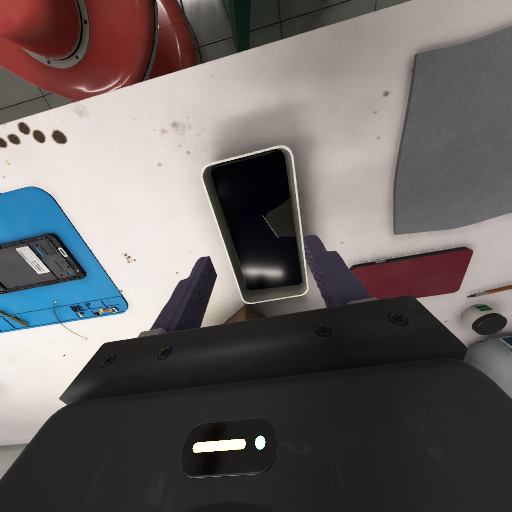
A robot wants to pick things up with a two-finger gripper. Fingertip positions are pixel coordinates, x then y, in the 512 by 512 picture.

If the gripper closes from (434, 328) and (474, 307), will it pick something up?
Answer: No

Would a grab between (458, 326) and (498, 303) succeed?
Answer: Yes

